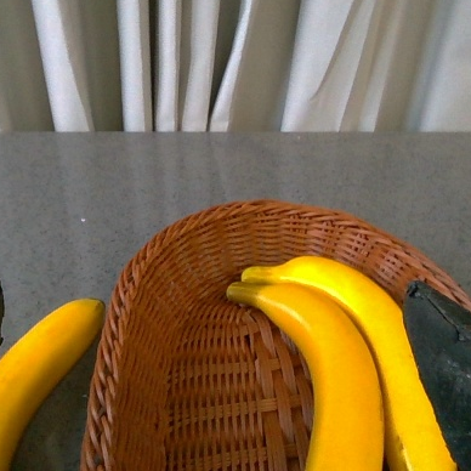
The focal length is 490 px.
By how much should the gripper move forward to bring its tips level with the wicker basket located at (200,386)? No need to be exact. Spell it out.
Answer: Fourteen centimetres
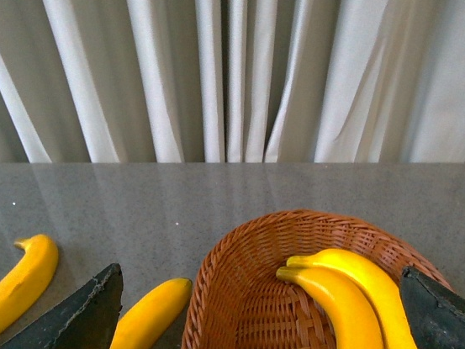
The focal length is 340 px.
By how much should the gripper move forward to bring its tips level with the wicker basket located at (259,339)? No need to be exact. Spell it out.
Answer: Fourteen centimetres
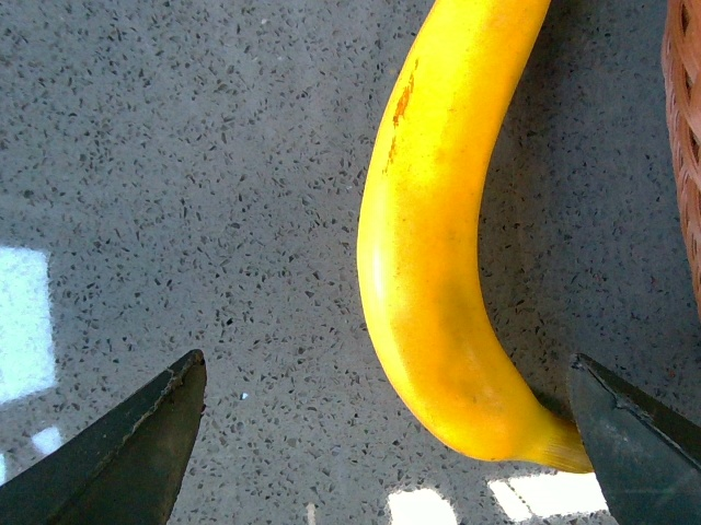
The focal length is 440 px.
By how much should the gripper move forward to bring its tips level with the wicker basket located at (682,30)? No need to be exact. Spell it out.
Answer: Six centimetres
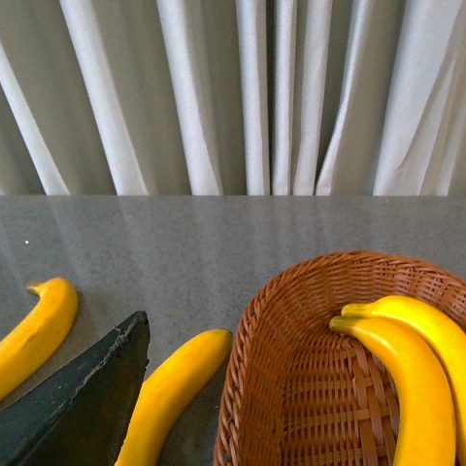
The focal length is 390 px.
By how much should the gripper move forward to bring its tips level with the wicker basket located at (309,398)? No need to be exact. Spell it out.
Answer: Fourteen centimetres
